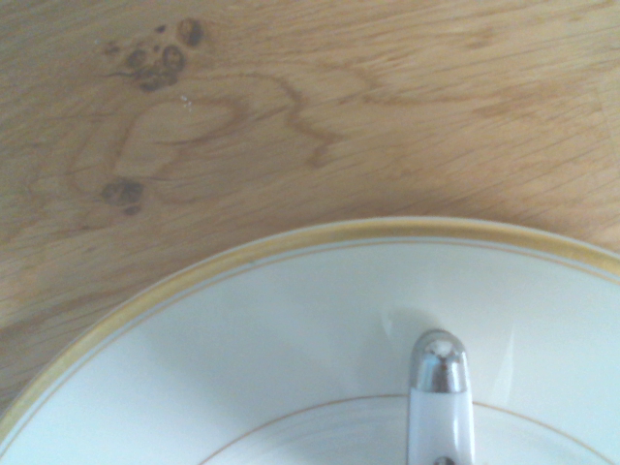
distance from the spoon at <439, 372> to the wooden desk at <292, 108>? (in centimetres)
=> I'd say 8.7 centimetres.
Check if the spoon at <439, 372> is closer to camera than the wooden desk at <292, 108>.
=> yes
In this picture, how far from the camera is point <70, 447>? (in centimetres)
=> About 15.4 centimetres.
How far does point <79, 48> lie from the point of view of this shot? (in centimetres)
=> I'd say 18.0 centimetres.
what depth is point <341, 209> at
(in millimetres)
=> Maybe 177 millimetres.
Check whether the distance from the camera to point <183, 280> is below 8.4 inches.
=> yes
